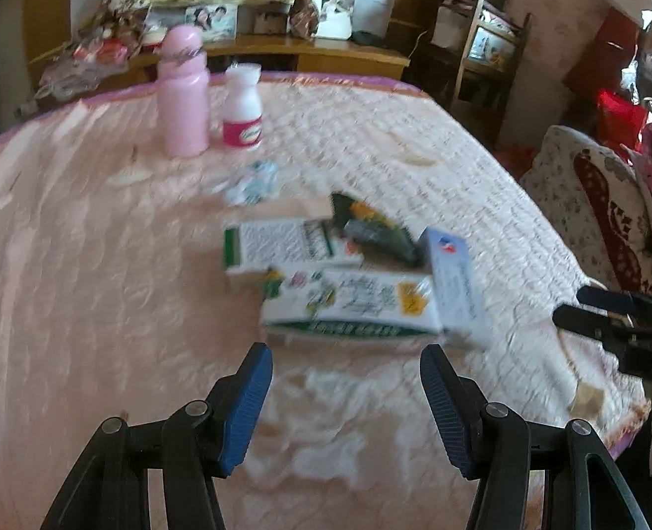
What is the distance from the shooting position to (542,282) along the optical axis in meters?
0.288

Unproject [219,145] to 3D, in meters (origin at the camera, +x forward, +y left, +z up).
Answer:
(0.371, 0.145, 0.161)

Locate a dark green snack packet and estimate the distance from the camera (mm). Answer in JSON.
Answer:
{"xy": [375, 231], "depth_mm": 240}

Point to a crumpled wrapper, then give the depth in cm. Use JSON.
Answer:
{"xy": [251, 185], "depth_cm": 27.8}

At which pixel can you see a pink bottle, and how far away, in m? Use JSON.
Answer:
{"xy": [182, 97], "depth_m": 0.282}

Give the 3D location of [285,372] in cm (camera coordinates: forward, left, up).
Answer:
(19.7, 2.8, -7.2)

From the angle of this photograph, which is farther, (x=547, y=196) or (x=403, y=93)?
(x=547, y=196)

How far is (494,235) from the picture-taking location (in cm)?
32.5

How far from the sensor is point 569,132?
705 mm

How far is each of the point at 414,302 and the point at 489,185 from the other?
1.026 ft

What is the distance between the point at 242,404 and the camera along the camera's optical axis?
0.271 feet

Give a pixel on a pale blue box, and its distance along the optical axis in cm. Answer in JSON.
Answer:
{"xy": [454, 280], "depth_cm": 24.1}

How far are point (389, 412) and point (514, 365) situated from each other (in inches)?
4.90

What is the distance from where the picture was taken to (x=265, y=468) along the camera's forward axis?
0.154 m

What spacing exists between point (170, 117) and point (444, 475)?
1.426ft

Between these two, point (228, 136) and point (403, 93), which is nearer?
point (228, 136)

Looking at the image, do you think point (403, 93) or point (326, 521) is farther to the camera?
point (403, 93)

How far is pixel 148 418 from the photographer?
160 millimetres

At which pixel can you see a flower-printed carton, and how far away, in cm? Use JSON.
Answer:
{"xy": [350, 306], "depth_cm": 19.2}

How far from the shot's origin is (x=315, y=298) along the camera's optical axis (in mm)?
193

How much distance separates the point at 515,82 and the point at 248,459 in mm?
1823

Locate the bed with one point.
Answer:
(77, 275)

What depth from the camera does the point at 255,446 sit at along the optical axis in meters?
0.162
